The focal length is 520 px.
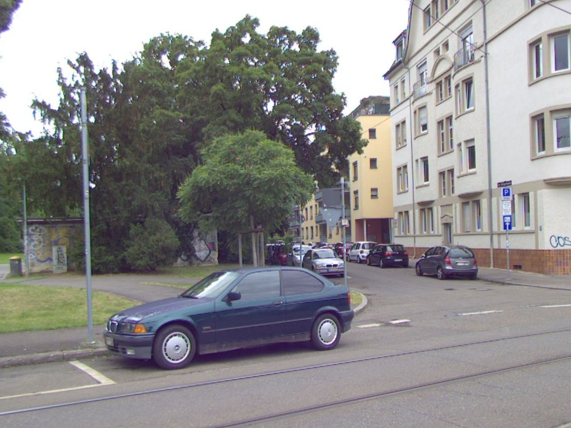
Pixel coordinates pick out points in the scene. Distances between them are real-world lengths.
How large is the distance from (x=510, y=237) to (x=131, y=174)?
1872 cm

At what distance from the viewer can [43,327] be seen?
9.11m

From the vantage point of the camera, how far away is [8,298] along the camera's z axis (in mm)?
11443

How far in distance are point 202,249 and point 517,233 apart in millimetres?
15726

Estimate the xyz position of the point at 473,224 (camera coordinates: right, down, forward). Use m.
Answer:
(10.68, 0.59, 29.74)

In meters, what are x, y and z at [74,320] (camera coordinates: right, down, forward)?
(-4.12, 1.99, 9.83)

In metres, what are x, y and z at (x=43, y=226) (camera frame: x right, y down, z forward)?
(-11.23, 0.57, 23.48)

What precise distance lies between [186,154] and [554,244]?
68.2 ft

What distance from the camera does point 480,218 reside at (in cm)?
2856

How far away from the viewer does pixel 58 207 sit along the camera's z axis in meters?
24.5

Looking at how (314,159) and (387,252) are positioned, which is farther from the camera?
(387,252)

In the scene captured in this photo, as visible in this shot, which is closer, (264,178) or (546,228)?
(264,178)

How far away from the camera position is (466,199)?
1189 inches

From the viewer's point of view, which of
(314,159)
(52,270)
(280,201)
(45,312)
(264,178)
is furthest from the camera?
(314,159)

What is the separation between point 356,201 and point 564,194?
92.5ft

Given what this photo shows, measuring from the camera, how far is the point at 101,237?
22607 mm

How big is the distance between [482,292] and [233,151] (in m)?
8.91

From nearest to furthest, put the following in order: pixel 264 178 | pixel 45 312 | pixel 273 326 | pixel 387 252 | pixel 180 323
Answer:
pixel 180 323, pixel 273 326, pixel 45 312, pixel 264 178, pixel 387 252

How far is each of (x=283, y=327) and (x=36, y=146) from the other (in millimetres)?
16878

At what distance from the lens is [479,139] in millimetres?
28521

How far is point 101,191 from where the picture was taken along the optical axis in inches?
875

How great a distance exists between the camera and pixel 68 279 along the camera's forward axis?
1560 centimetres

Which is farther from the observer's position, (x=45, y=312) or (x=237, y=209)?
(x=237, y=209)
